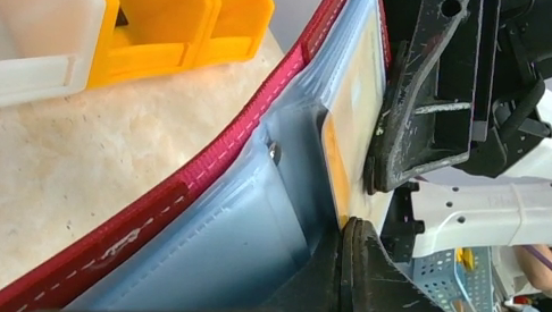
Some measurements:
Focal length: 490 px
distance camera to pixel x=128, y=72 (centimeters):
39.5
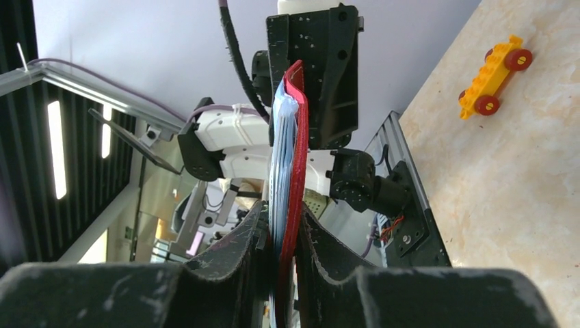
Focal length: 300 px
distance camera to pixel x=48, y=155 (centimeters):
273.3
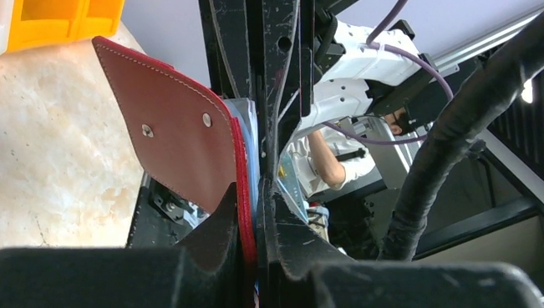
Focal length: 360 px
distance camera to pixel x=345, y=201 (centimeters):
466.4
